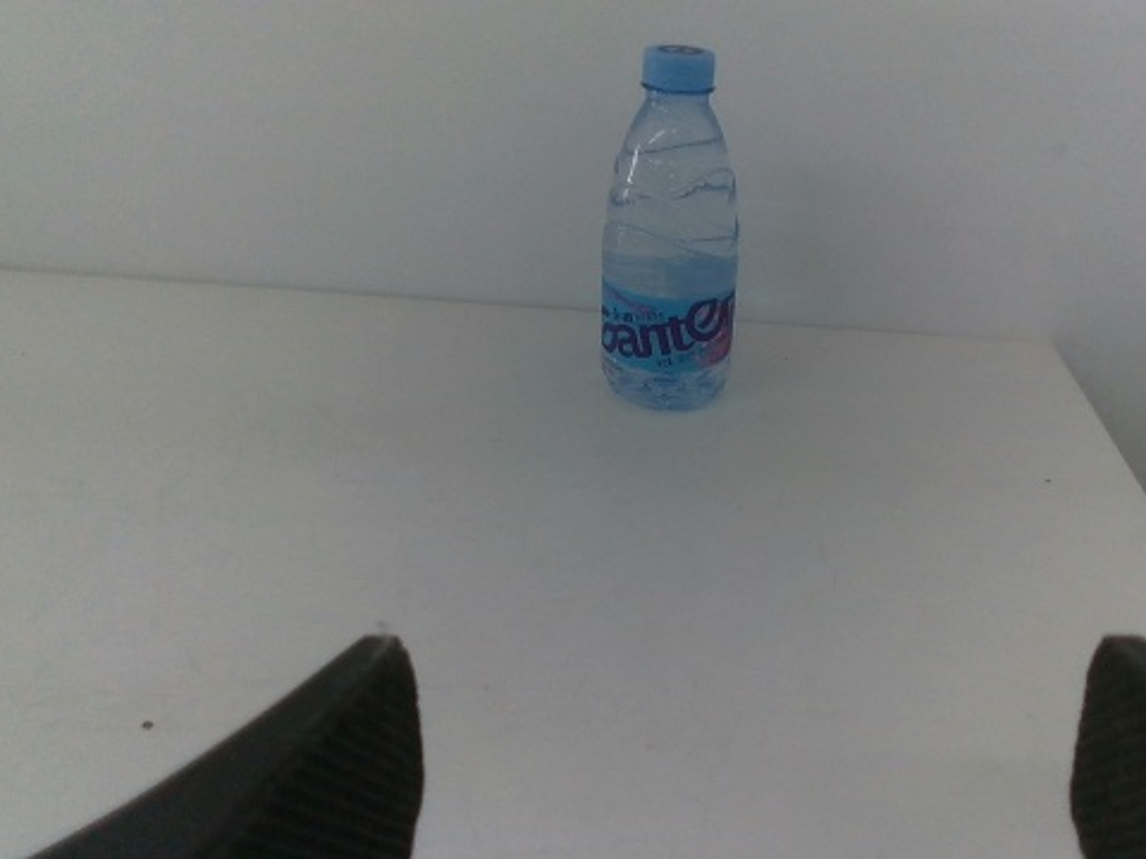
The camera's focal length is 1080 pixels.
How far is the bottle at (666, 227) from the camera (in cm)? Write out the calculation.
Real size ≈ 6.2 cm
Edges: (605, 227), (736, 227)
Size in the image = 736 - 605 = 131 px
Distance = focal length · real size / size in the image = 1080 · 6.2 / 131 = 51.1 cm
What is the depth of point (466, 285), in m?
0.637
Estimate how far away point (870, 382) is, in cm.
58.7
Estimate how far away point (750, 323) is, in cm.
64.9
